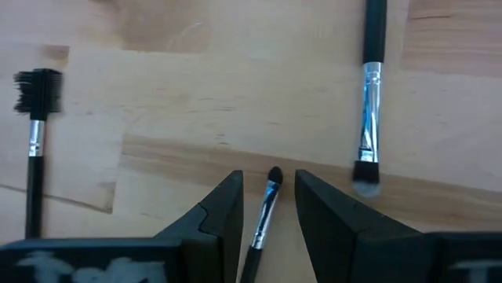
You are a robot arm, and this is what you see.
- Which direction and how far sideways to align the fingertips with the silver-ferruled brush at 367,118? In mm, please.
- Roughly 39 millimetres right.
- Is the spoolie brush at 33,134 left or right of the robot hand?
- Left, judging by the image.
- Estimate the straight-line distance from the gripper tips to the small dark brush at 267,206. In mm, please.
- Roughly 14 millimetres.
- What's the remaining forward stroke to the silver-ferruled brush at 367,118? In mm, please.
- Still 8 millimetres.
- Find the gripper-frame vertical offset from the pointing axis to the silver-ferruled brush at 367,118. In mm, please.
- Move the gripper 26 millimetres up.
